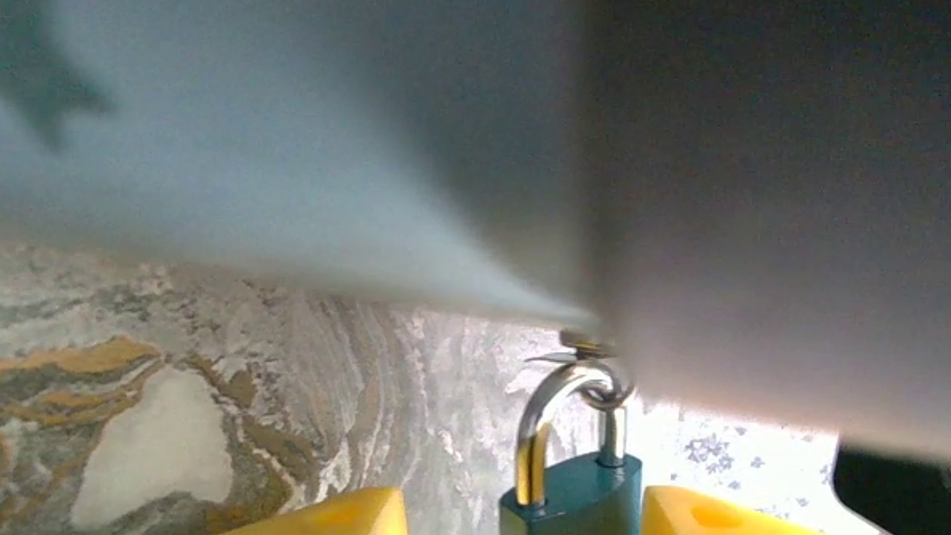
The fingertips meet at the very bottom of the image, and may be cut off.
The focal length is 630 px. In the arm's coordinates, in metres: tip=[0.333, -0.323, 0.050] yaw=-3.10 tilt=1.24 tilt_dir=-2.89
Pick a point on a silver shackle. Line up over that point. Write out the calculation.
Silver shackle: at (589, 377)
Going straight down, the gripper lands at: (522, 519)
Gap right in the picture ≈ 0.007 m
Gap up in the picture ≈ 0.021 m
Picture right, in the arm's axes = (cos(yaw), sin(yaw)) = (cos(-3.10), sin(-3.10)) = (-0.999, -0.042)
Picture up, in the arm's axes = (-sin(yaw), cos(yaw)) = (0.042, -0.999)
Move = gap right × picture right + gap up × picture up = 0.007 × (-0.999, -0.042) + 0.021 × (0.042, -0.999) = (-0.006, -0.021) m
New position = tip + move = (0.333, -0.323) + (-0.006, -0.021) = (0.327, -0.344) m
Length of the move = √((-0.006)² + (-0.021)²) = 0.022 m
Lined up already (within 0.02 m)? 0.022 ≥ 0.02, so no
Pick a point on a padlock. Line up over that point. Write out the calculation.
Padlock: at (572, 513)
Going straight down, the gripper lands at: (522, 519)
Gap right in the picture ≈ -0.002 m
Gap up in the picture ≈ 0.004 m
Picture right, in the arm's axes = (cos(yaw), sin(yaw)) = (cos(-3.10), sin(-3.10)) = (-0.999, -0.042)
Picture up, in the arm's axes = (-sin(yaw), cos(yaw)) = (0.042, -0.999)
Move = gap right × picture right + gap up × picture up = -0.002 × (-0.999, -0.042) + 0.004 × (0.042, -0.999) = (0.002, -0.004) m
New position = tip + move = (0.333, -0.323) + (0.002, -0.004) = (0.335, -0.327) m
Length of the move = √(0.002² + (-0.004)²) = 0.004 m
Lined up already (within 0.02 m)? 0.004 < 0.02, so yes
